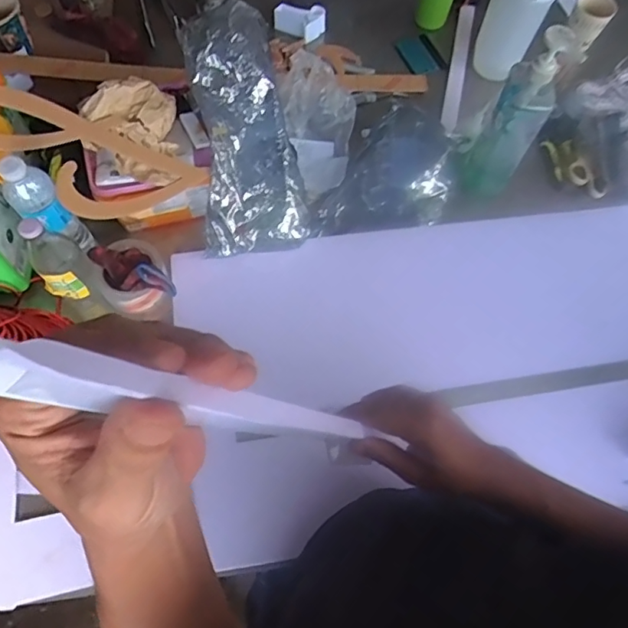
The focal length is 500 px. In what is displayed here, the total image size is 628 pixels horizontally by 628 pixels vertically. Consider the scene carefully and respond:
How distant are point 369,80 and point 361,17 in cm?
23.1

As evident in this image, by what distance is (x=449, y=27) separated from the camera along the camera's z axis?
1.131 m

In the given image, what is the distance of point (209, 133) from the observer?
0.773 meters

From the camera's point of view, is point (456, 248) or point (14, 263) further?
point (456, 248)

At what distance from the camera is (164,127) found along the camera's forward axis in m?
0.729

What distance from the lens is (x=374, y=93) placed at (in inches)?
40.04

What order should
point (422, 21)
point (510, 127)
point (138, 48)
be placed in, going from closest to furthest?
1. point (510, 127)
2. point (138, 48)
3. point (422, 21)

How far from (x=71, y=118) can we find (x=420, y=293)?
0.685 meters

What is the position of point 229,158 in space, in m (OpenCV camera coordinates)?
(-0.127, -0.234, 0.758)

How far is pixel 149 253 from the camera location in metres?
0.782

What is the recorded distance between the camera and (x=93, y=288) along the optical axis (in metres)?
0.773

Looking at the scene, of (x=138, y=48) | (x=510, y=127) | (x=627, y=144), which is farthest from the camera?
(x=138, y=48)

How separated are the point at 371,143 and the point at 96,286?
0.523 m

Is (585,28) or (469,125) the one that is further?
(585,28)

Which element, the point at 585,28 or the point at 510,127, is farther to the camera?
the point at 585,28

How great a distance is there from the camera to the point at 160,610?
0.258 meters

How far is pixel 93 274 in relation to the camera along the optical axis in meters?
0.757

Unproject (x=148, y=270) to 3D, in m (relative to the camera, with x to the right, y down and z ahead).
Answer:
(-0.233, -0.061, 0.712)

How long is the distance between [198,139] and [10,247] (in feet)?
1.039

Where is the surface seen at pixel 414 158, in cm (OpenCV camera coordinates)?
(18.0, -27.8, 90.2)

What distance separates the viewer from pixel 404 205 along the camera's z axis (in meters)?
0.883

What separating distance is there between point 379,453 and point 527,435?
0.445m

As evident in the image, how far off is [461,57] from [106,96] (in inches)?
30.25
